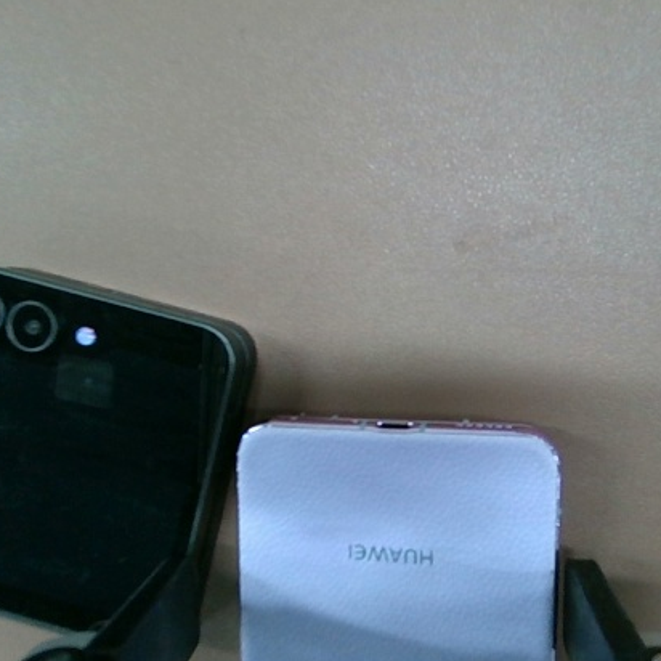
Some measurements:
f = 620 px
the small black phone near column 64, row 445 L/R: left
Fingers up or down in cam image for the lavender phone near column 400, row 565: up
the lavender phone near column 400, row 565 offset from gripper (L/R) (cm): right 0.6
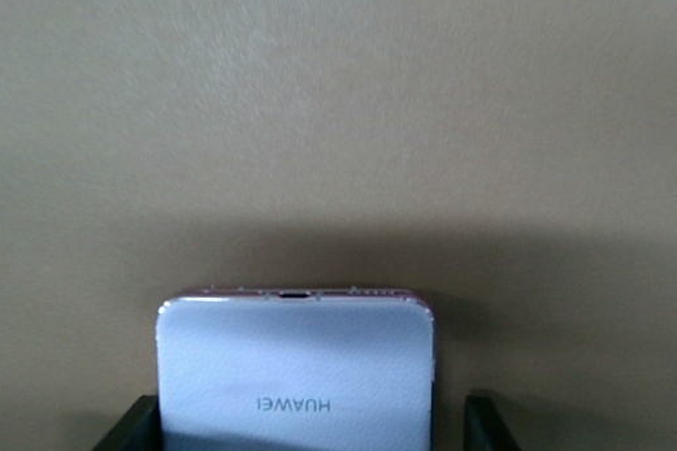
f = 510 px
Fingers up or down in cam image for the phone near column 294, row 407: up
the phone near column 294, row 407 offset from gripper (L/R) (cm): left 0.4
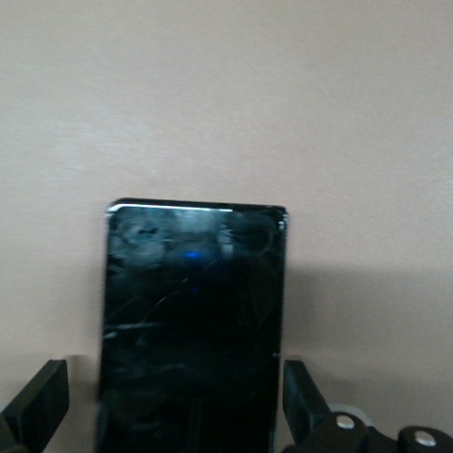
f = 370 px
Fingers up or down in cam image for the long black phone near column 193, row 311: up
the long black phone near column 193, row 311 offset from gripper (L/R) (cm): right 0.8
